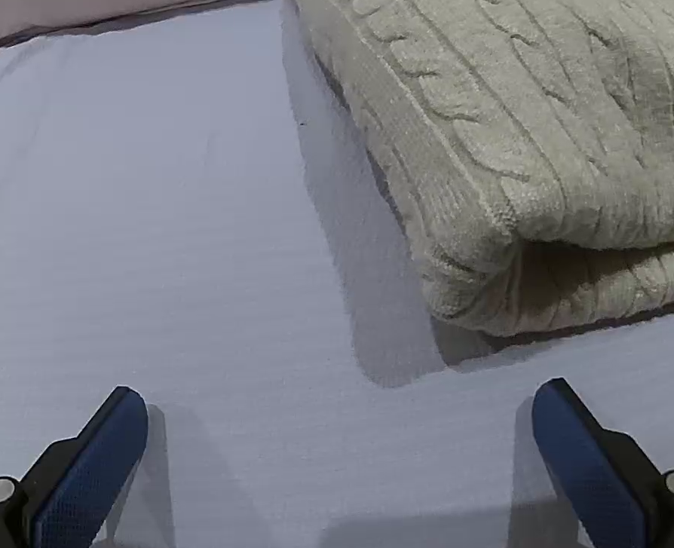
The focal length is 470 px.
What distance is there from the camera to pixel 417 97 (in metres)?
0.101

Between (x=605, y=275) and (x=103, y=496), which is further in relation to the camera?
(x=605, y=275)

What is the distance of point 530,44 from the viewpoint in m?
0.102

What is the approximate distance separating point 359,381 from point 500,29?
9.8cm

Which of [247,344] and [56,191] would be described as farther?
[56,191]

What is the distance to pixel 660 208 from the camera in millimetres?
102

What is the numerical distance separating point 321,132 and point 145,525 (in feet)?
0.468

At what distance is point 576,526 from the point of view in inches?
3.60

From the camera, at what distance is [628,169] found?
0.097 metres

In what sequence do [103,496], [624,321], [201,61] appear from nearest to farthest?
1. [103,496]
2. [624,321]
3. [201,61]

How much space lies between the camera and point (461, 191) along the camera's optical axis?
0.295 feet

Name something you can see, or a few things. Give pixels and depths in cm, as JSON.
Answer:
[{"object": "bed", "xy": [79, 234], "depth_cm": 14.4}]

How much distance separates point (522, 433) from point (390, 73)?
9.5 centimetres

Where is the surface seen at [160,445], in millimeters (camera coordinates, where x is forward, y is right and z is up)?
(105, -44, -43)

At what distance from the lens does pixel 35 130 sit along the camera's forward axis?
181 mm

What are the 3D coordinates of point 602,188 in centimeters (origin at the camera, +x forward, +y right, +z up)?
(9.3, 6.0, 1.9)

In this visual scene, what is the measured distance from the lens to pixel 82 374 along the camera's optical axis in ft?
0.377

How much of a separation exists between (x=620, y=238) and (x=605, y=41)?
5.4 cm
